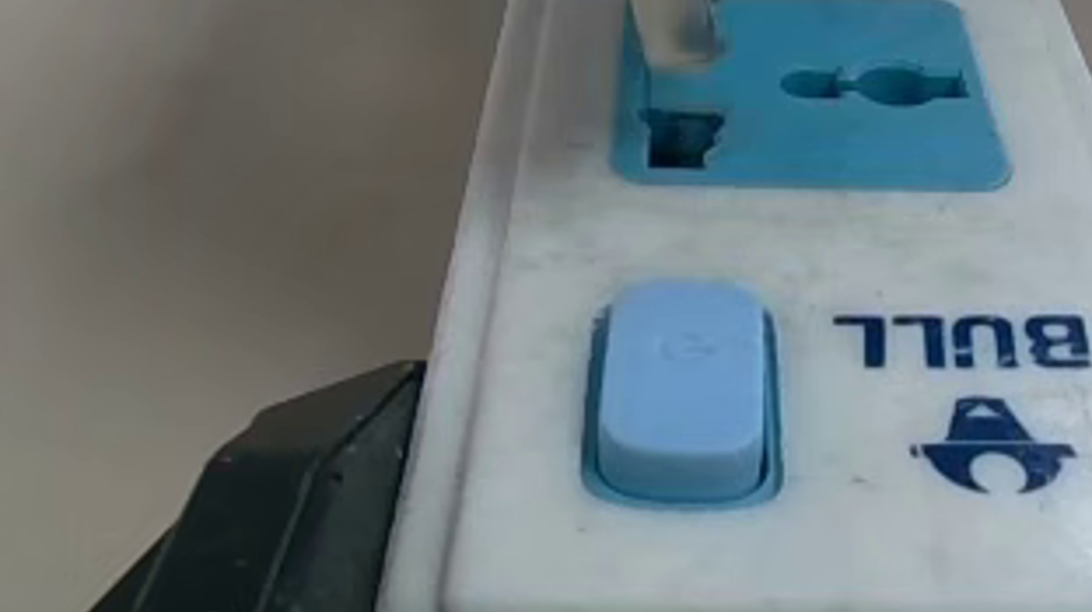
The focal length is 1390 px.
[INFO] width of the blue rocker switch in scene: 0.5 inches.
